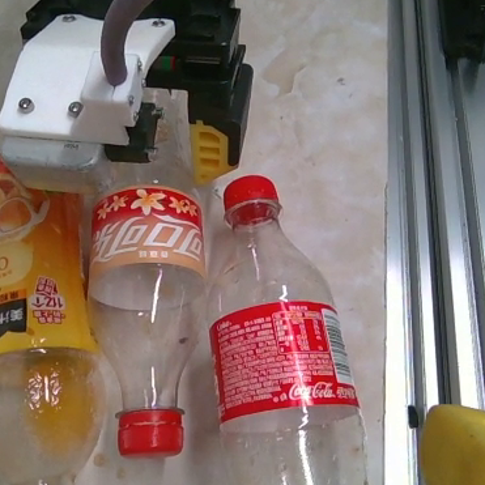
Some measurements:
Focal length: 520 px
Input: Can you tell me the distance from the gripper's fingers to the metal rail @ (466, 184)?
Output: approximately 28 cm
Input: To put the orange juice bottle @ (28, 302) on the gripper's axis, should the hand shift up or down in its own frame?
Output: down
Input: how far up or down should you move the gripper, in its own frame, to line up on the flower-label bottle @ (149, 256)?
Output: down: 4 cm
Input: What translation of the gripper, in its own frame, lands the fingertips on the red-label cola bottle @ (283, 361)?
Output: right: 3 cm, down: 7 cm, forward: 10 cm
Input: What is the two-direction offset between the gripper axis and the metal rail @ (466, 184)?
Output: right: 16 cm, down: 3 cm
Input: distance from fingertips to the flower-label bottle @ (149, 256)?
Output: approximately 16 cm
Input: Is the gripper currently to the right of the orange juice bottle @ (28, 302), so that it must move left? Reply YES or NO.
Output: YES
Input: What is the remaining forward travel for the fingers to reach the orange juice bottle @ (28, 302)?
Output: approximately 14 cm
